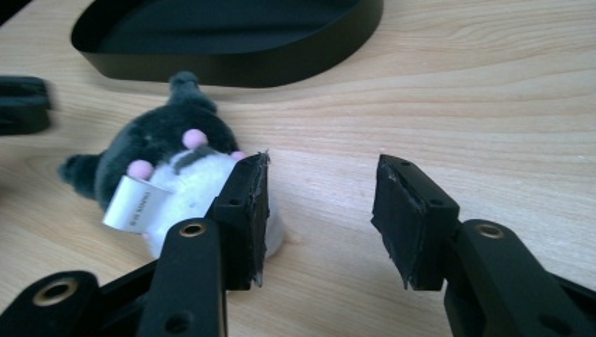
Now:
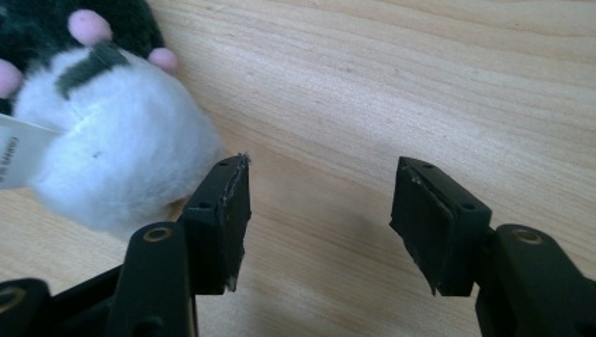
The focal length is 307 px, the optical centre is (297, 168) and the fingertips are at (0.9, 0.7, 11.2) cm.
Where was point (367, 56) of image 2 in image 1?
[395, 140]
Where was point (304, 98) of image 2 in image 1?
[347, 178]
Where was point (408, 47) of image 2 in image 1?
[427, 128]
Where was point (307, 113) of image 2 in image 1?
[350, 188]
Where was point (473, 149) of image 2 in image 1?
[509, 198]
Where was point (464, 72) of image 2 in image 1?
[483, 138]
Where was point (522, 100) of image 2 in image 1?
[548, 150]
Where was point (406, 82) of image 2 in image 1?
[432, 153]
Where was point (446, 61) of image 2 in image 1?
[464, 132]
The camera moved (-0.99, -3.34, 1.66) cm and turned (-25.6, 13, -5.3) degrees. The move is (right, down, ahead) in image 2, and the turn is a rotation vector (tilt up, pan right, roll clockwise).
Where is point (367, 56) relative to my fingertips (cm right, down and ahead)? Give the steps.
Same point in image 1: (395, 140)
Lens distortion: small
With the camera's turn undone = (395, 140) rotated by (25.6, -13, 5.3) degrees = (339, -2)
Disparity in y = -2 − 56 = -58 px
Pixels from centre = -2 − 168 = -170 px
Depth = (focal length × move down − pixels from centre × move ahead) / disparity = (307 × (-3.34) − (-170) × 1.66) / (-58) = (-1025.38 − (-282.2)) / (-58) = -743.18 / (-58) = 12.8 cm
Right of the camera = (x − centre x) × depth / focal length = (367 − 297) × 12.8 / 307 = 2.9 cm
Down from the camera = (y − centre y) × depth / focal length = (56 − 168) × 12.8 / 307 = -4.7 cm
Offset = (right, down, depth) − fingertips = (2.9, -4.7, 12.8) − (0.9, 0.7, 11.2) = (2.0, -5.4, 1.6) cm
If I closed now, would that point be between the fingertips? no
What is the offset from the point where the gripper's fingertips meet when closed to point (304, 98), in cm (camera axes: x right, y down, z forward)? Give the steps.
Same point in image 1: (347, 178)
Lens distortion: small
With the camera's turn undone = (347, 178) rotated by (25.6, -13, 5.3) degrees = (283, 35)
Disparity in y = 35 − 98 = -63 px
Pixels from centre = 35 − 168 = -133 px
Depth = (focal length × move down − pixels from centre × move ahead) / disparity = (307 × (-3.34) − (-133) × 1.66) / (-63) = (-1025.38 − (-220.78)) / (-63) = -804.6 / (-63) = 12.8 cm
Right of the camera = (x − centre x) × depth / focal length = (304 − 297) × 12.8 / 307 = 0.3 cm
Down from the camera = (y − centre y) × depth / focal length = (98 − 168) × 12.8 / 307 = -2.9 cm
Offset = (right, down, depth) − fingertips = (0.3, -2.9, 12.8) − (0.9, 0.7, 11.2) = (-0.6, -3.6, 1.6) cm
If I closed now, would that point be between the fingertips? no
